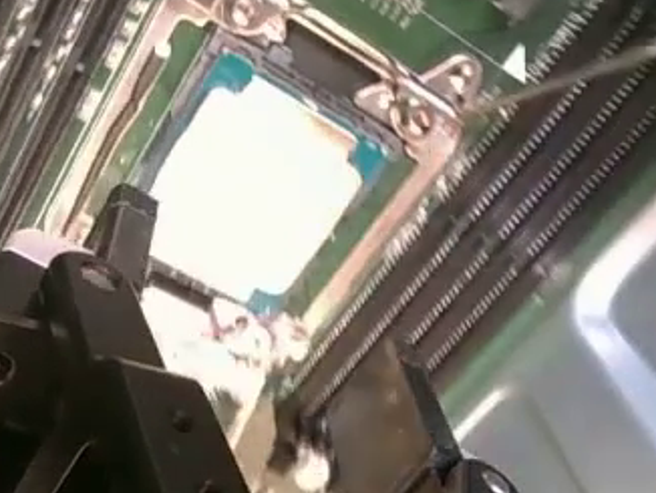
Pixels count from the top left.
i need the depth for the cpu located at column 256, row 182
A. 7.4 inches
B. 13.7 inches
A
i need the depth for the surface at column 560, row 248
A. 8.5 inches
B. 4.7 inches
A
i need the depth for the surface at column 55, row 198
A. 7.4 inches
B. 15.0 inches
C. 30.5 inches
D. 3.6 inches
A
i need the depth for the surface at column 29, row 55
A. 6.7 inches
B. 9.5 inches
C. 13.5 inches
D. 4.7 inches
A
i need the depth for the surface at column 298, row 302
A. 1.0 inches
B. 2.0 inches
C. 4.1 inches
D. 8.3 inches
D
i need the depth for the surface at column 652, row 75
A. 7.8 inches
B. 3.6 inches
A
Measure how far the cpu located at column 256, row 182 and the surface at column 652, row 75 are from each other.
A. 3.7 inches
B. 7.3 inches
A
